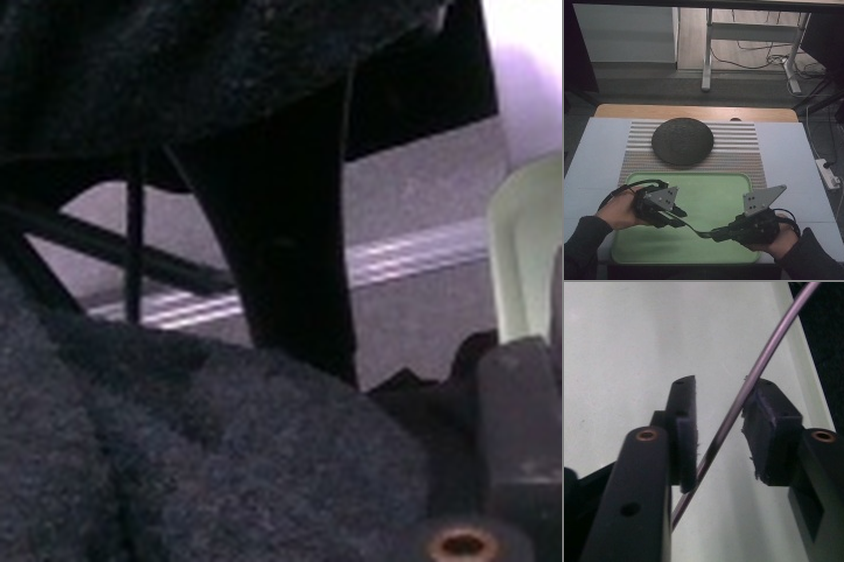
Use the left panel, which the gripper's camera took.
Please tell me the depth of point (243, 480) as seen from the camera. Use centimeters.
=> About 25.5 centimeters.
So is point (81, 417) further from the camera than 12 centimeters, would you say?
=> Yep.
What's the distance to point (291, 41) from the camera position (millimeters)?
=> Point (291, 41) sits about 320 millimeters away.
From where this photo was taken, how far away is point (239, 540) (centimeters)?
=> About 23.9 centimeters from the camera.
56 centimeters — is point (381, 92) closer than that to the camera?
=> Nope.
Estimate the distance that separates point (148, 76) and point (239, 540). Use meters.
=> About 0.175 meters, straight-line.
